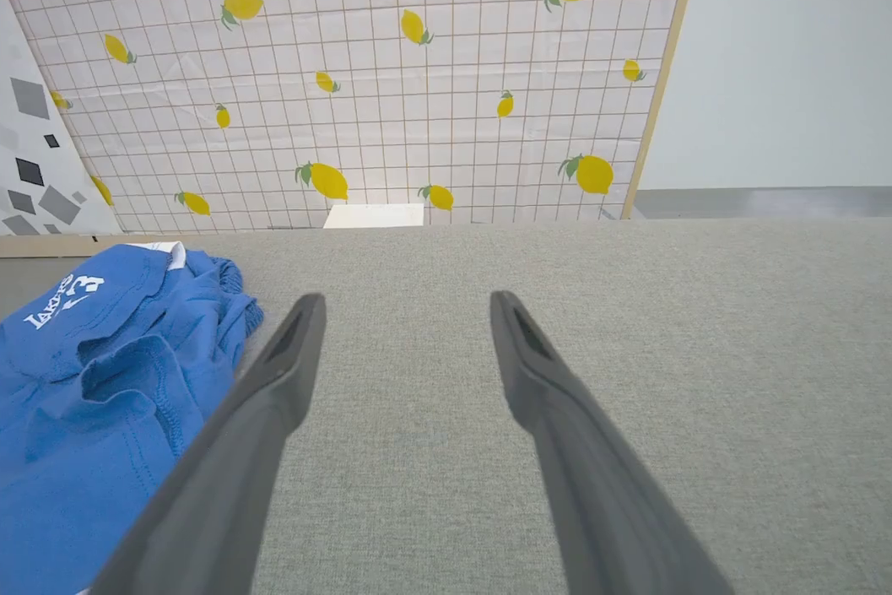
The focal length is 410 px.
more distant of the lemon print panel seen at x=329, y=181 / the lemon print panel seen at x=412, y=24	The lemon print panel seen at x=329, y=181
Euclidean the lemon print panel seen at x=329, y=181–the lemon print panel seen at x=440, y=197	25.9 centimetres
